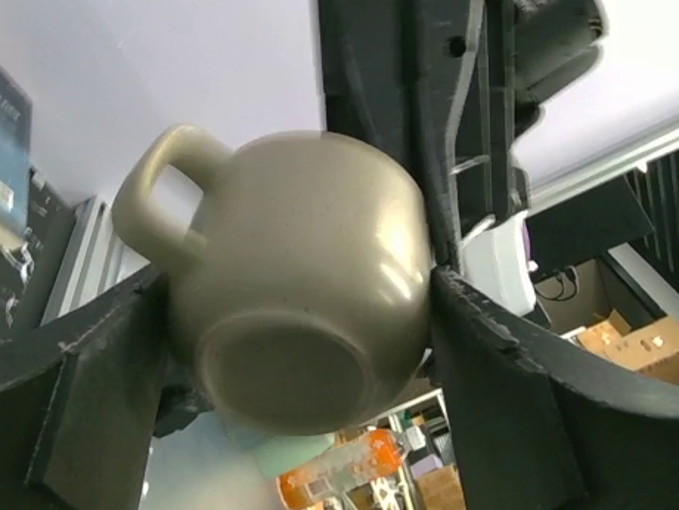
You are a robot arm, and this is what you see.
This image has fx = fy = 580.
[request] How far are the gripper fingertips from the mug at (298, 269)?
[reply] roughly 37 millimetres
